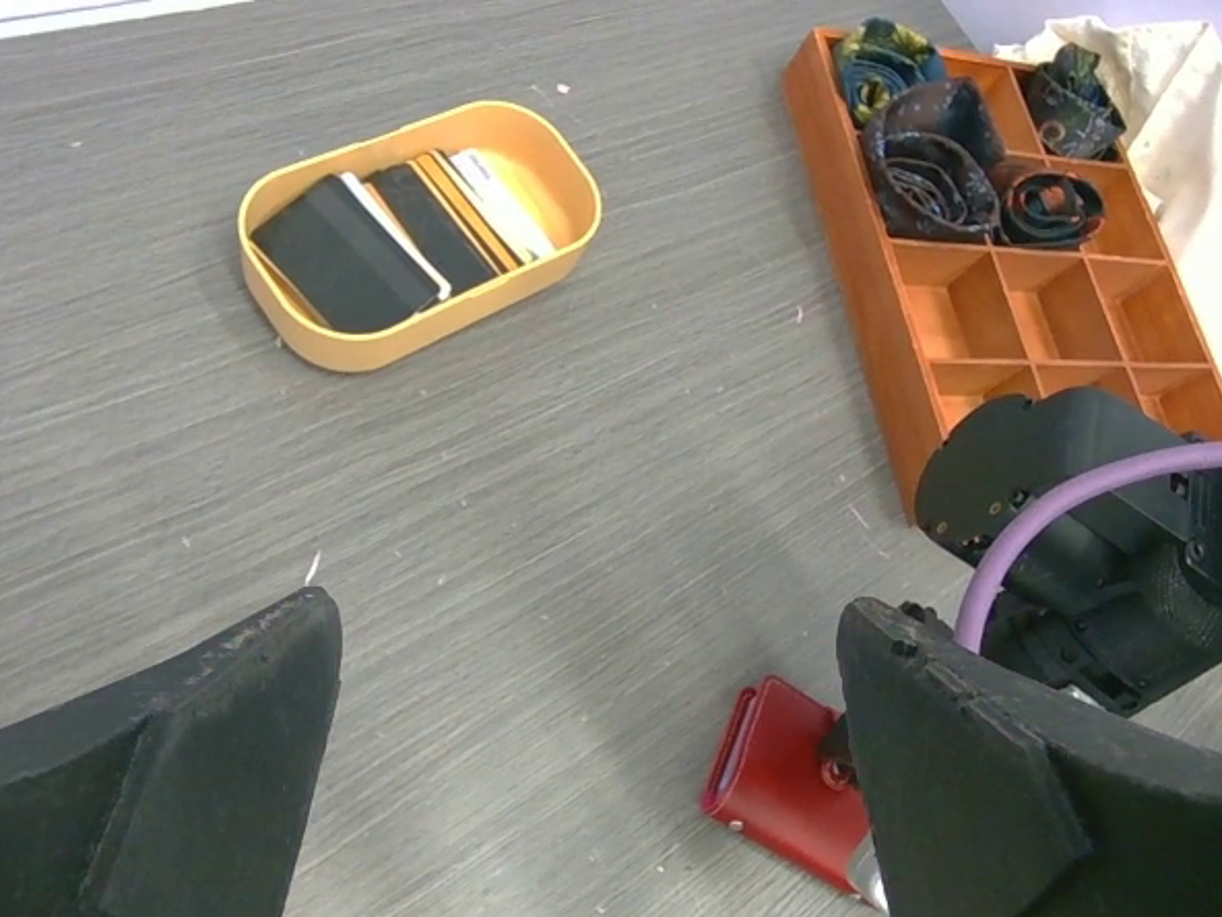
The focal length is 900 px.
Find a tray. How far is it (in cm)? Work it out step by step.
Position in the image: (488, 124)
Opposite edges: (377, 140), (464, 327)
Size in the image = √((464 − 377)² + (327 − 140)²) = 206 px
True size ≈ 11.1 cm
Depth = focal length × true size / size in the image = 900 × 11.1 / 206 = 48.5 cm
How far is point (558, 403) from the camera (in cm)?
48.8
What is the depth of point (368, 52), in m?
0.529
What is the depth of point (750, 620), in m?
0.481
